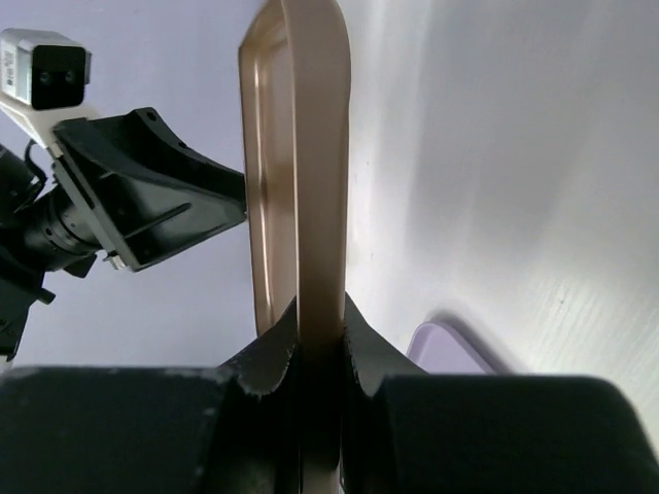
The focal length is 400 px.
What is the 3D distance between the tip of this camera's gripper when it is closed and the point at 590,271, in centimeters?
15.3

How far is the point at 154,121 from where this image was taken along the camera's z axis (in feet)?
0.973

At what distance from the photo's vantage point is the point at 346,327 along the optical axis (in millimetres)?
102

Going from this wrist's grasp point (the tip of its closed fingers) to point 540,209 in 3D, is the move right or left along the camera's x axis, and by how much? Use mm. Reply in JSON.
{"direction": "right", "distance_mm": 123}

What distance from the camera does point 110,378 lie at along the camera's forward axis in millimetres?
34

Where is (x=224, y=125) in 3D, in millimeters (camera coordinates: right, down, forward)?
(-164, -187, 620)

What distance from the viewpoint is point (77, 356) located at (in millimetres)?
722

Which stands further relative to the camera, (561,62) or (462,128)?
(462,128)

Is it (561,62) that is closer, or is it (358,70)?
(561,62)

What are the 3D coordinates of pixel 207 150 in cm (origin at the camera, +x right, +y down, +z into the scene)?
(-19.3, -15.0, 62.9)

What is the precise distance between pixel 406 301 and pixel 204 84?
431mm

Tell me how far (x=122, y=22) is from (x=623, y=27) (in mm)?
532

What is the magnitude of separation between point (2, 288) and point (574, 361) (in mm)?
380

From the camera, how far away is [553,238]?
0.227m

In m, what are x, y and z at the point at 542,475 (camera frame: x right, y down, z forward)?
(0.015, 0.017, 0.029)

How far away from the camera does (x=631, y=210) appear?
18.9 centimetres

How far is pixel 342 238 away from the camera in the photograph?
94 millimetres

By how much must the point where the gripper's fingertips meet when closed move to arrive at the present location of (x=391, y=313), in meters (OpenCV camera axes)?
(0.062, 0.047, 0.242)

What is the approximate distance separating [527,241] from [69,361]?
2.588ft

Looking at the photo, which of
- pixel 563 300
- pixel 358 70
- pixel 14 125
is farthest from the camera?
pixel 14 125

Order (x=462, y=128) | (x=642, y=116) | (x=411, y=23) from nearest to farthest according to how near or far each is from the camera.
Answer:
(x=642, y=116) < (x=462, y=128) < (x=411, y=23)

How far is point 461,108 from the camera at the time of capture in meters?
0.270

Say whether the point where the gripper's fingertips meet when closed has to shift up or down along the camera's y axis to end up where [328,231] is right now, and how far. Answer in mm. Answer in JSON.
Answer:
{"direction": "up", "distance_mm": 21}

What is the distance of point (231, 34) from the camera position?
21.93 inches

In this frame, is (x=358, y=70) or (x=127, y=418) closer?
(x=127, y=418)

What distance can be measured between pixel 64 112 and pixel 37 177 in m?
0.062
